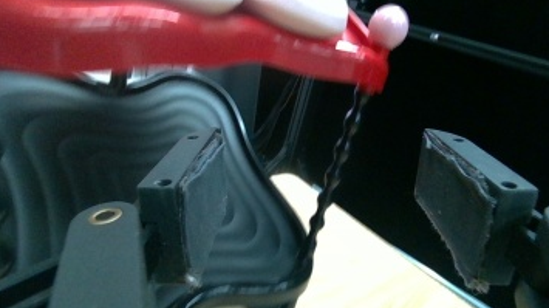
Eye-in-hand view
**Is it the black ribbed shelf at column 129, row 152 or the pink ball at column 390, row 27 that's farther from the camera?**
The black ribbed shelf.

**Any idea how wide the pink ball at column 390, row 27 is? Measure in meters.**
0.031 meters.

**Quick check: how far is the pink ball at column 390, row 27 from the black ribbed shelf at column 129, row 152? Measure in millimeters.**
264 millimeters.

